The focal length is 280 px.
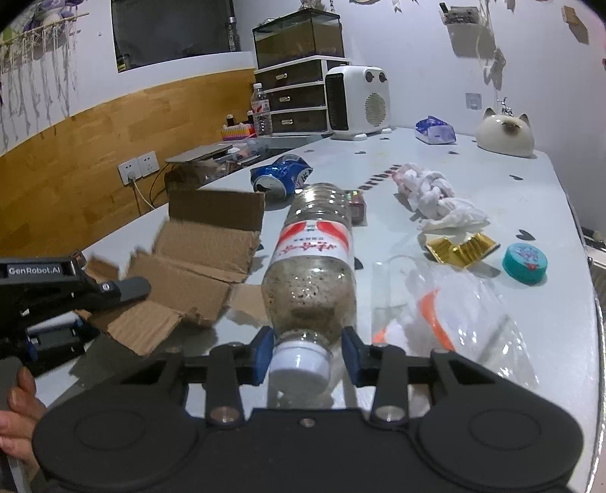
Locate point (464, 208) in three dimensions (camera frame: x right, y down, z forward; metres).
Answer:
(0.169, -0.061, 0.272)

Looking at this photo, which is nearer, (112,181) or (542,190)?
(542,190)

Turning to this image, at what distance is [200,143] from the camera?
1.10m

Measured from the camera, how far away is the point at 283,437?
0.163ft

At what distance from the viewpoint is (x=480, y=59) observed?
1.922 feet

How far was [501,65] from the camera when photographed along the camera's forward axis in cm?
55.0

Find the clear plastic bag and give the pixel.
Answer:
(446,315)

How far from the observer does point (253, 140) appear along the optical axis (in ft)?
3.17

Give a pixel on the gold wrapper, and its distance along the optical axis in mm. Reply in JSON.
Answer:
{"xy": [459, 247], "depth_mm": 227}

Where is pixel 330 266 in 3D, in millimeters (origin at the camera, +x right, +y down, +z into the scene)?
(10, 1, 135)

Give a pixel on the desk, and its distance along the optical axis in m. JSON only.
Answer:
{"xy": [530, 197], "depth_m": 0.348}

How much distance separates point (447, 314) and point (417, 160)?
49.1 centimetres

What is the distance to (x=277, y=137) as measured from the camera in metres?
0.94

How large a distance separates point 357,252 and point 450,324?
0.15m

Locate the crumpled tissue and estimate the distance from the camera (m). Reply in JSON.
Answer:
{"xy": [435, 199], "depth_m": 0.291}

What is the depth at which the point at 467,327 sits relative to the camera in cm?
14.5

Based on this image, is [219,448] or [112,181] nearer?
[219,448]

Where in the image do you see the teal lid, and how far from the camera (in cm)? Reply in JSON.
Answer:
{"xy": [525, 263], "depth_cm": 20.2}

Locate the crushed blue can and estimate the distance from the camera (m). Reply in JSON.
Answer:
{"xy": [280, 176], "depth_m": 0.388}

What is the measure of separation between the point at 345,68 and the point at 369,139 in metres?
0.22

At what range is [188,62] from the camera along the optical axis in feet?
2.95

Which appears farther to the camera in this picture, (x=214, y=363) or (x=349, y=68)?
(x=349, y=68)

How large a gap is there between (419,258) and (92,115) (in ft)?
3.75
